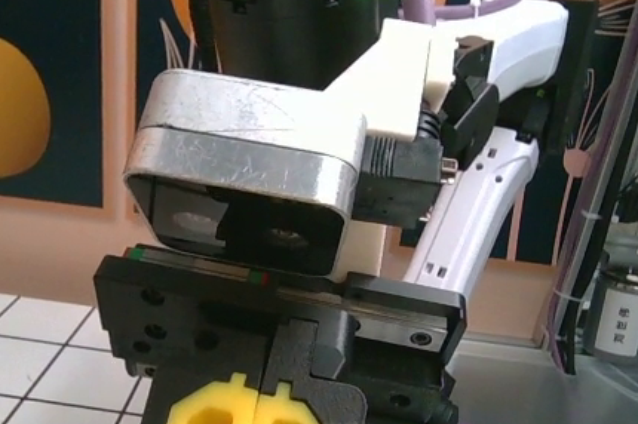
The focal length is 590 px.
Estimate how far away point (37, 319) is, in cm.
71.1
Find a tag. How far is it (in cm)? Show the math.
Location: (623, 310)
Edges: (615, 353), (628, 293)
Size in the image = sqrt((628 - 615)^2 + (353 - 293)^2) = 61 px
Real size: about 7.8 cm
Distance from the camera = focal length * real size / size in the image = 590 * 7.8 / 61 = 75.4 cm
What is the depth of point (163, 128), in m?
0.102
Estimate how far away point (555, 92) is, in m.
0.441
